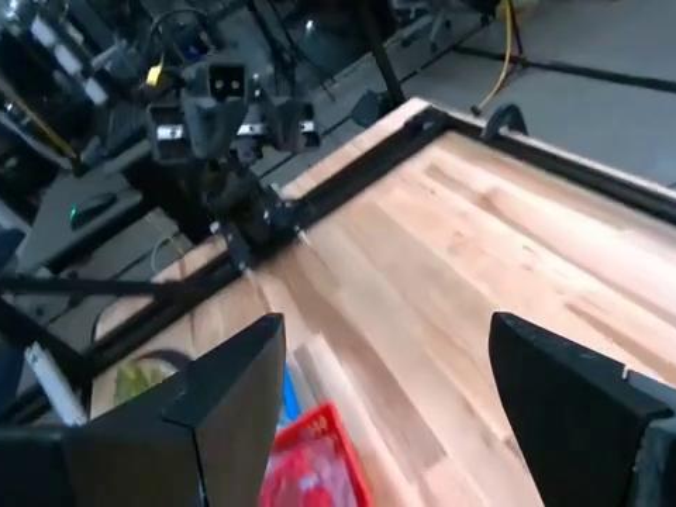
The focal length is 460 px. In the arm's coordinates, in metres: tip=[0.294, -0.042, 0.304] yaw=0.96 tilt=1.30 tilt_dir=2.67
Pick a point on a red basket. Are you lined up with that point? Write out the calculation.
Red basket: at (318, 424)
Spot straight below the gripper: below the picture
Error right in the picture: about -0.174 m
Error up in the picture: about 0.164 m
Picture right, in the arm's axes = (cos(yaw), sin(yaw)) = (cos(0.96), sin(0.96)) = (0.574, 0.819)
Picture up, in the arm's axes = (-sin(yaw), cos(yaw)) = (-0.819, 0.574)
Move = error right * picture right + error up * picture up = -0.174 * (0.574, 0.819) + 0.164 * (-0.819, 0.574) = (-0.234, -0.048) m
Target = tip + move = (0.294, -0.042) + (-0.234, -0.048) = (0.060, -0.090) m
Distance to move = sqrt((-0.234)^2 + (-0.048)^2) = 0.239 m
Lined up (within 0.02 m)? 0.239 >= 0.02, so no
